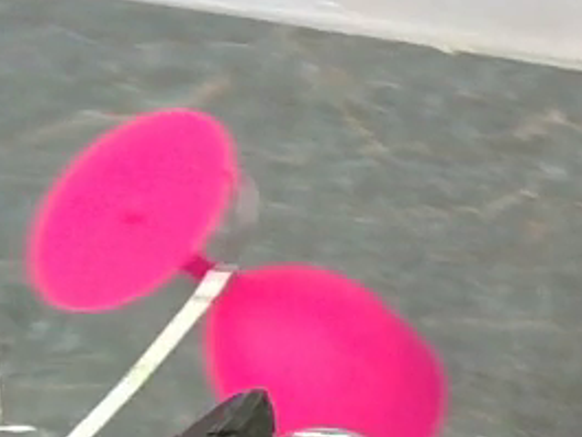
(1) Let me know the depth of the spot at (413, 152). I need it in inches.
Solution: 27.6 in
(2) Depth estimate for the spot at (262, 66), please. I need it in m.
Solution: 0.794 m
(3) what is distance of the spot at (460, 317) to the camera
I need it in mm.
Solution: 621 mm
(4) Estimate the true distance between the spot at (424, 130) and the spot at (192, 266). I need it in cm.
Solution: 44.1 cm
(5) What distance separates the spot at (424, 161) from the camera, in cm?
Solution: 69.4 cm
